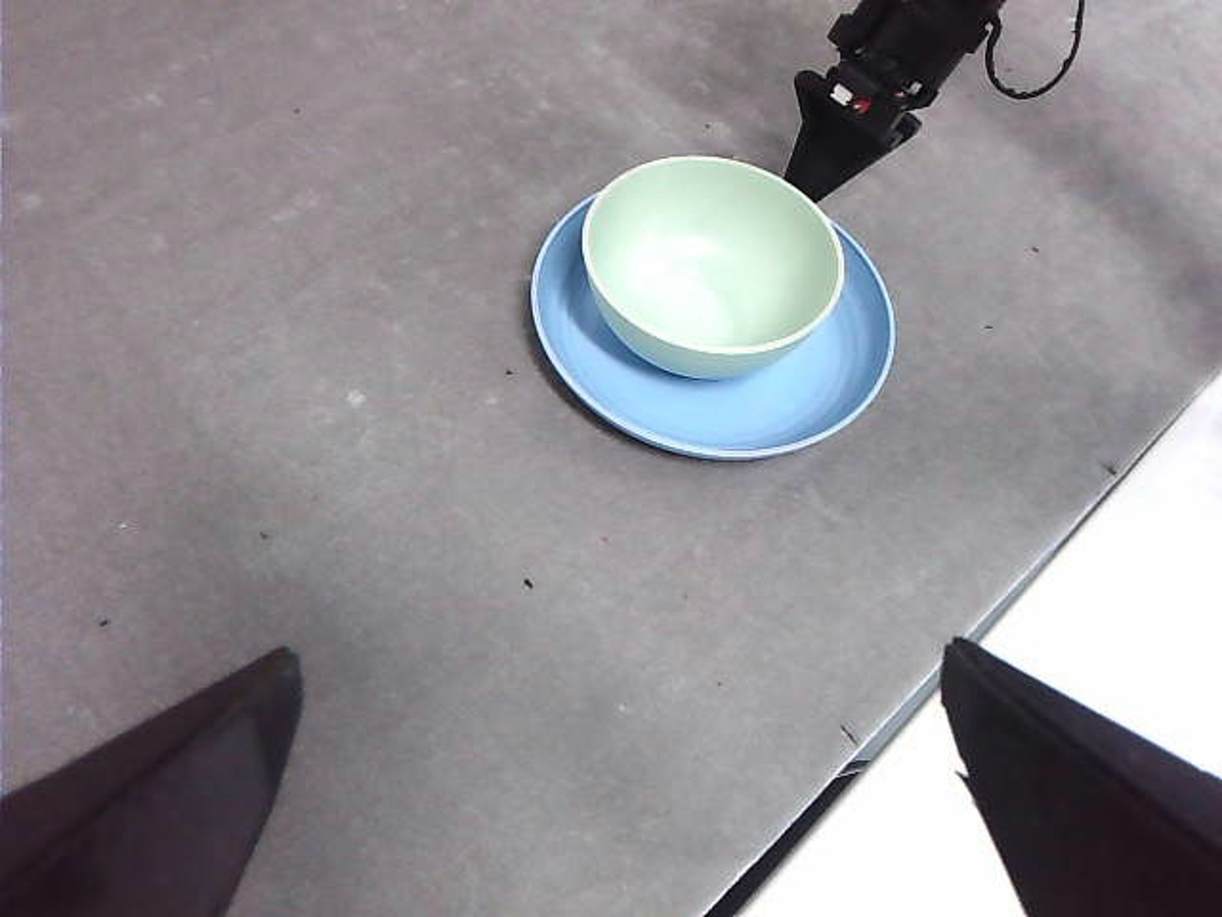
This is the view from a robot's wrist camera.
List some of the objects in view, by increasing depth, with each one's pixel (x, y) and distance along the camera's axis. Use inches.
1. blue plate: [808, 396], 18.3 in
2. light green bowl: [701, 266], 20.0 in

